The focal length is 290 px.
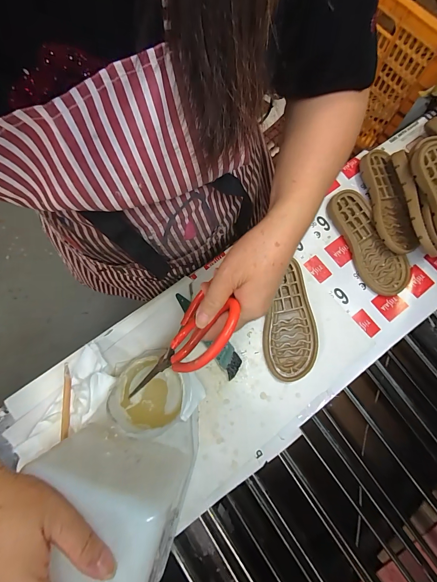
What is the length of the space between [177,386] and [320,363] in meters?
0.20

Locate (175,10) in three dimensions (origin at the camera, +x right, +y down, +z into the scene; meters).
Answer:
(-0.023, -0.155, 0.150)

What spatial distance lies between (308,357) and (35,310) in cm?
125.0

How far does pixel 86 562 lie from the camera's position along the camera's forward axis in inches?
8.99

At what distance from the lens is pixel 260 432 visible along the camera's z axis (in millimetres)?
402

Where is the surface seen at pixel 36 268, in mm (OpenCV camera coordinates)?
(-819, -109, 1367)

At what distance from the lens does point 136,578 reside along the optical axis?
0.24 meters

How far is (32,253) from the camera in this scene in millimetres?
1393

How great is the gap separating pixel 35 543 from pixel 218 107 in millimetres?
322

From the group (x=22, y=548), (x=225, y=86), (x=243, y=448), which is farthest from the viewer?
(x=243, y=448)

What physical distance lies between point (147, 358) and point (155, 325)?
0.08 m

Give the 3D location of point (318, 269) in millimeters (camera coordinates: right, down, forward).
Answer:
(157, -34, 440)

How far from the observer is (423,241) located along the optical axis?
382 mm

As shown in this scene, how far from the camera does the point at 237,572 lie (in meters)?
0.59

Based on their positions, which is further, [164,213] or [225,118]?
[164,213]

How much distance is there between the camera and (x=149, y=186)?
9.25 inches

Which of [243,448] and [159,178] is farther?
[243,448]

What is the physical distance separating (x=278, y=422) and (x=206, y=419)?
0.10 meters

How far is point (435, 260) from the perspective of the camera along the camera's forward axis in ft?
1.39

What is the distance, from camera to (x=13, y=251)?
55.19 inches

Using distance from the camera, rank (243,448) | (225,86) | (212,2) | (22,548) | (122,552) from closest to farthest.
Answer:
(212,2) < (225,86) < (22,548) < (122,552) < (243,448)

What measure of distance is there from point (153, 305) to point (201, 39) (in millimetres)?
346

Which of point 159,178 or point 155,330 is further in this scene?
point 155,330
